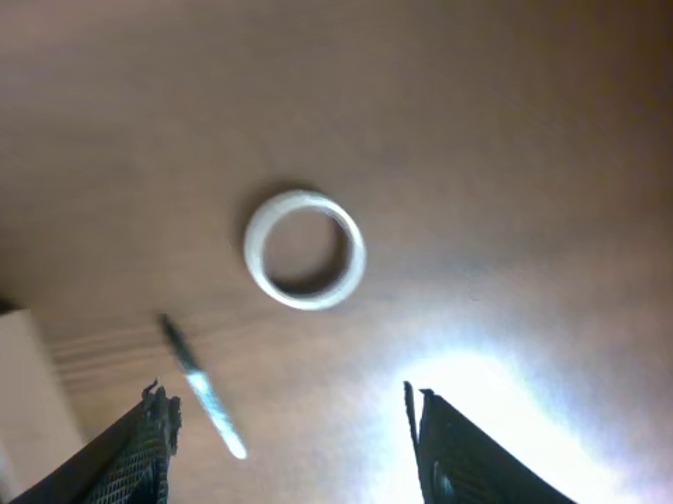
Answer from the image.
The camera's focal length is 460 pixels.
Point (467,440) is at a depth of 74 mm.
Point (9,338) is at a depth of 331 mm.
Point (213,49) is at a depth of 366 mm.
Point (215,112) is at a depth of 370 mm.
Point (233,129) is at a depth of 373 mm.
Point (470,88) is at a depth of 405 mm.
